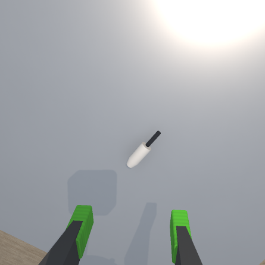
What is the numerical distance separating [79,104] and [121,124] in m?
0.041

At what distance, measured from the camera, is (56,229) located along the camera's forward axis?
0.794ft

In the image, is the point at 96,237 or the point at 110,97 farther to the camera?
the point at 96,237

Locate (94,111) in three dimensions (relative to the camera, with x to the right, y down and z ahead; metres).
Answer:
(-0.034, -0.019, 0.191)

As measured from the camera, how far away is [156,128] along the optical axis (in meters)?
0.187

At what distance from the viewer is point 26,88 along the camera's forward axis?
0.195 meters

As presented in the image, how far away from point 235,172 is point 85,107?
0.152m

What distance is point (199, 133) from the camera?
18.3 centimetres

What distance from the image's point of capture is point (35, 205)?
0.771 ft

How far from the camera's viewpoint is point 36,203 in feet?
0.768

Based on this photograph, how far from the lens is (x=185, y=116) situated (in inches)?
7.09

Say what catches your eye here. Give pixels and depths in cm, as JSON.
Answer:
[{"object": "plug", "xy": [141, 151], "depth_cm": 18.5}]

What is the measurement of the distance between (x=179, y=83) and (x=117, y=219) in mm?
156

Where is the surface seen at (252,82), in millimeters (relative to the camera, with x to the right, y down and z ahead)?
(99, -41, 163)

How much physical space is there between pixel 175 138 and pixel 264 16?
0.117m

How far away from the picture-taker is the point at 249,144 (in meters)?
0.179
